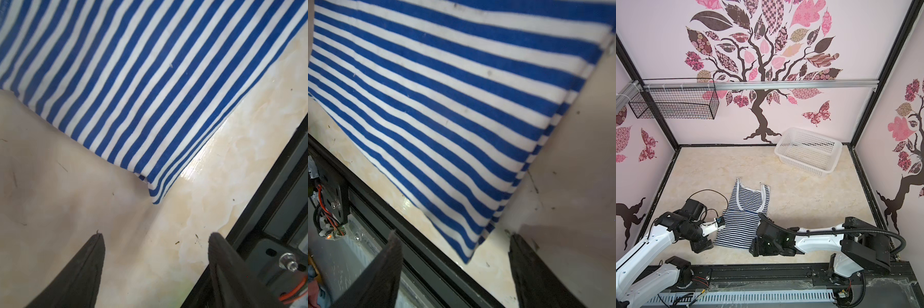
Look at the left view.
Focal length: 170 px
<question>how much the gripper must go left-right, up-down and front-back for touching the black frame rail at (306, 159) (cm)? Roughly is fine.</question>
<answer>right 13 cm; up 1 cm; forward 6 cm</answer>
